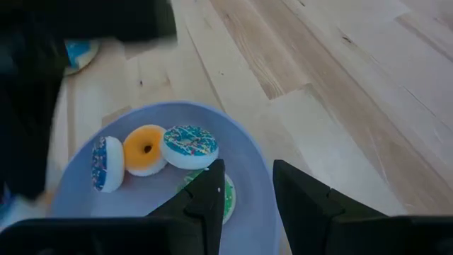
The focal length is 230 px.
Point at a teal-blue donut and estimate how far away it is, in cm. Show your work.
Location: (189, 144)
Edges: (161, 147), (218, 147)
Apparent span = 218 − 161 = 57 px
Real span ≈ 4.5 cm
Depth = focal length × real span ÷ apparent span = 230 × 4.5 ÷ 57 = 18.2 cm
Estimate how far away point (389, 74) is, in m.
0.210
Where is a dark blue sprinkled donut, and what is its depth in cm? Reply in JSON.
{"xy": [100, 164], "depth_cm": 19.1}
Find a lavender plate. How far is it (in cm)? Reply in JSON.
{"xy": [241, 156], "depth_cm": 19.2}
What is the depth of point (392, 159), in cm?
17.8
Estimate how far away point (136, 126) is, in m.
0.226
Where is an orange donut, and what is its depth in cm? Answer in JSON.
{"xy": [145, 149], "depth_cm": 21.2}
